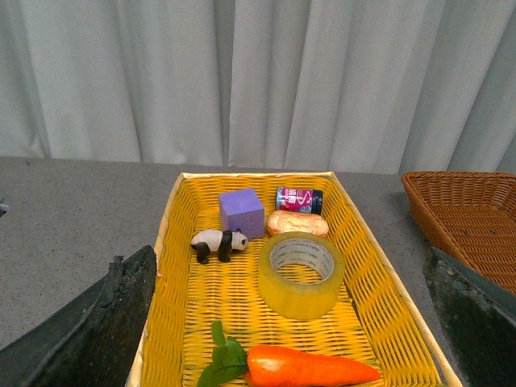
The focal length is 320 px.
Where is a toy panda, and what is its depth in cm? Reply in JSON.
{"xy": [210, 241], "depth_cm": 45.2}
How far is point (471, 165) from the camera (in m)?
0.74
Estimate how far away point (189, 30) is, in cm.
57.2
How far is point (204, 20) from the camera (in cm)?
56.6
